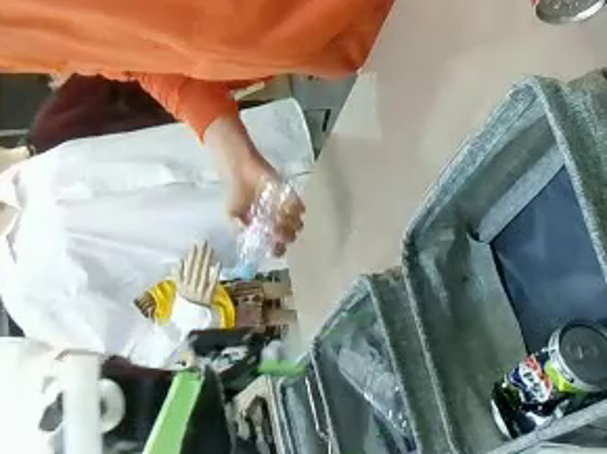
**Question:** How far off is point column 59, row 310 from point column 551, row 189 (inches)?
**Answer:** 45.2 inches

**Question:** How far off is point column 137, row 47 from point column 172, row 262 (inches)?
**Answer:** 26.9 inches

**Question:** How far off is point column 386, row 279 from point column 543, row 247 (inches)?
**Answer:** 8.0 inches

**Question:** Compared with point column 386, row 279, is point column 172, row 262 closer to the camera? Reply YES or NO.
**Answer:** NO

